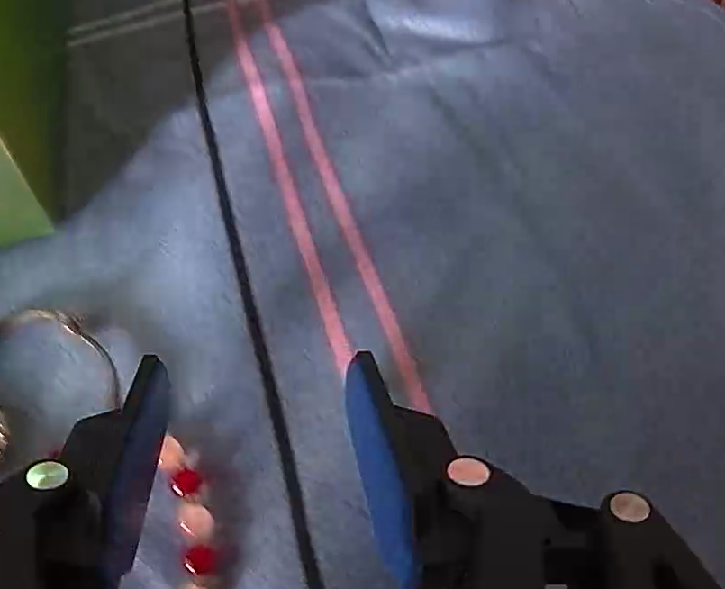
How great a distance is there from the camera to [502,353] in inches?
5.76

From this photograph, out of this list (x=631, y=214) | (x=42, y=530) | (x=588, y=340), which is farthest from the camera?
(x=631, y=214)

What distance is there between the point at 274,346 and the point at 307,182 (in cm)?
5.6

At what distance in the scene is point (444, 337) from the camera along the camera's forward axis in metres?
0.148

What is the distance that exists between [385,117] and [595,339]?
4.04 inches

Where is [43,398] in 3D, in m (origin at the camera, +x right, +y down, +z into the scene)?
(-0.085, 0.031, 0.132)

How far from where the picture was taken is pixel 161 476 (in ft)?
0.411

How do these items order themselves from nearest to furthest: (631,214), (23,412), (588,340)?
(23,412)
(588,340)
(631,214)

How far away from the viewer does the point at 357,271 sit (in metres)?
0.157

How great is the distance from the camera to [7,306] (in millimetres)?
144

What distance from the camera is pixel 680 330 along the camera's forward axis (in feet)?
0.501

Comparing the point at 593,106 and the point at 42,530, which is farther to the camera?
the point at 593,106

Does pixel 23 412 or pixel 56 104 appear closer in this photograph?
pixel 23 412

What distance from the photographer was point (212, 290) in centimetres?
15.2

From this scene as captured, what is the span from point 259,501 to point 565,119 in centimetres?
16.6

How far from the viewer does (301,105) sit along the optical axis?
0.188 m

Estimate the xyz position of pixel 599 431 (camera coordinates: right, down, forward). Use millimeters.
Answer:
(64, 37, 137)

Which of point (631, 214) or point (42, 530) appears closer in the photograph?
point (42, 530)

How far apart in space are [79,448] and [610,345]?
5.36 inches

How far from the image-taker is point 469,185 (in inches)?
6.88

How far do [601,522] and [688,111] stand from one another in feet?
0.652

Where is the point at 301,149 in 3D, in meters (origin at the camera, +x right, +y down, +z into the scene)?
(-0.020, -0.048, 0.178)

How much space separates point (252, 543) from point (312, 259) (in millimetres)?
80
